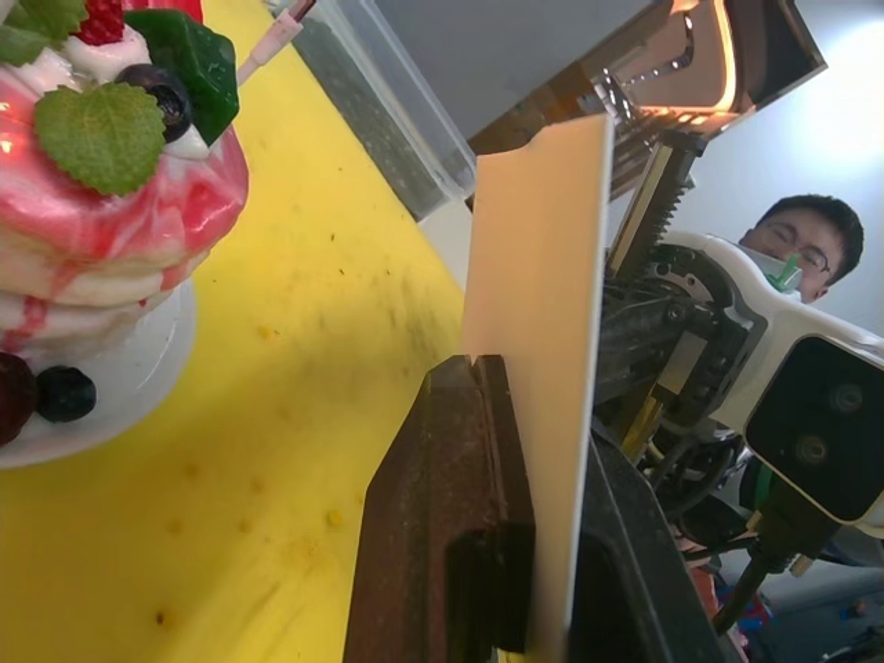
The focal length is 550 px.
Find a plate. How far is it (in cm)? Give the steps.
Location: (136, 372)
Endpoints: (84, 360), (133, 424)
Size in pixels = √((133 − 84)² + (424 − 360)²) = 81 px
Actual size ≈ 1.9 cm
Distance = focal length × actual size / size in pixels = 550 × 1.9 / 81 = 12.9 cm
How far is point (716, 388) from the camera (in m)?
0.155
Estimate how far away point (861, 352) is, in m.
0.144
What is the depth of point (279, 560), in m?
0.159
